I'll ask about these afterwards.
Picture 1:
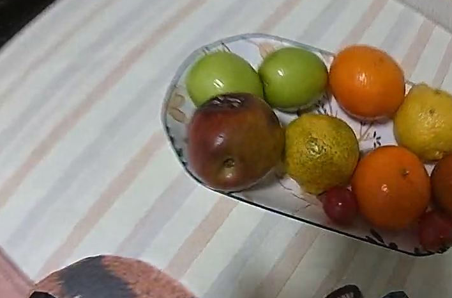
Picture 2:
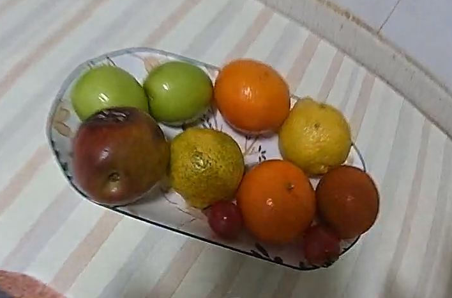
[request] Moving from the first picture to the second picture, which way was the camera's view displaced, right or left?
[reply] Right.
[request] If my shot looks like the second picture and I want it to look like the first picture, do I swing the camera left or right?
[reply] Left.
